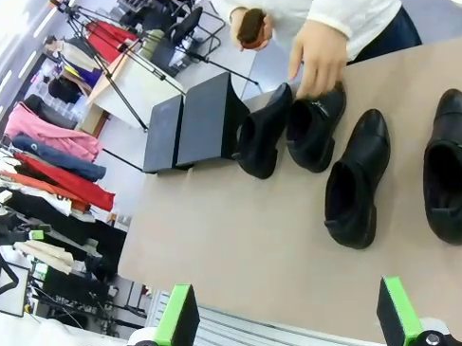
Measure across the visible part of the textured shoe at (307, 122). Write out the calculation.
Physical span: about 9.4 cm
Opposite edges: (289, 117), (333, 129)
Span in the image = sqrt((333 - 289)^2 + (129 - 117)^2) = 46 px
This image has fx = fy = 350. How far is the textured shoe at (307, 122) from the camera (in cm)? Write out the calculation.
Distance from the camera = focal length * physical span / span in the image = 350 * 9.4 / 46 = 71.5 cm
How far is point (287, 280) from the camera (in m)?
0.65
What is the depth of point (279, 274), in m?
0.67
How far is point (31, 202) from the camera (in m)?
1.72
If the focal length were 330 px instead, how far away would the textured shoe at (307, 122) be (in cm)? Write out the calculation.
Distance from the camera = focal length * physical span / span in the image = 330 * 9.4 / 46 = 67.4 cm
